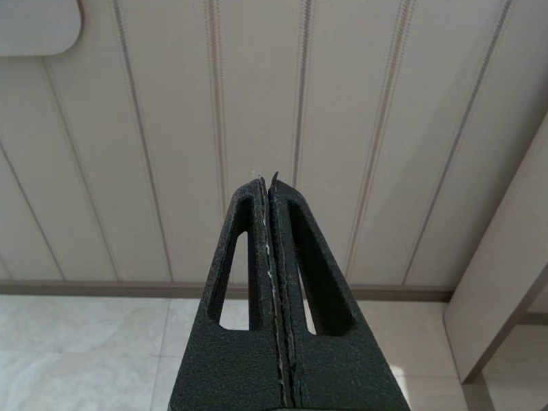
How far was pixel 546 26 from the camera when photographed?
597 millimetres

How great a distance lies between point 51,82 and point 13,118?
0.10 metres

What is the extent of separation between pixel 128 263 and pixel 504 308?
672 millimetres

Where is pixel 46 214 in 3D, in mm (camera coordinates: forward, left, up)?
(777, 420, -17)

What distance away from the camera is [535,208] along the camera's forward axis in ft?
2.15

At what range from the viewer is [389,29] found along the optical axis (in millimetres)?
585

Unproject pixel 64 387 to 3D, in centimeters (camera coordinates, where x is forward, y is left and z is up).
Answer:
(78.2, 39.0, -33.9)

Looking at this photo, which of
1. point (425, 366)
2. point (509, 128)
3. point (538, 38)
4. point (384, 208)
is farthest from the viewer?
point (425, 366)

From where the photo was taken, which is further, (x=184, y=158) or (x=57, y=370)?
(x=57, y=370)

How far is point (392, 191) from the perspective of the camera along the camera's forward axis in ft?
2.54

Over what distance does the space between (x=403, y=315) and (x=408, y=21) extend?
1.965 feet

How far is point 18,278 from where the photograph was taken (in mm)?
903

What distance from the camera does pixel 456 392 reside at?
2.761ft

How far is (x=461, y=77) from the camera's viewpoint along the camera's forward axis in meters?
0.64

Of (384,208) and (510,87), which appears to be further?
(384,208)

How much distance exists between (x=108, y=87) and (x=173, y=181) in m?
0.19

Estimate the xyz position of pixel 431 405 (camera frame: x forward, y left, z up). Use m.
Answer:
(0.821, -0.279, -0.358)

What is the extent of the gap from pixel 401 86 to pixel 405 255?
37.0 centimetres

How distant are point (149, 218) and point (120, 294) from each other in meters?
0.24

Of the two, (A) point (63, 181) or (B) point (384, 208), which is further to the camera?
(B) point (384, 208)

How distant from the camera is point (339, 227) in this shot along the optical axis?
830mm

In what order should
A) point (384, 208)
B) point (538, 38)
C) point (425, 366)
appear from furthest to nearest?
point (425, 366) → point (384, 208) → point (538, 38)

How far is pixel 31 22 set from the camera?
53.0cm
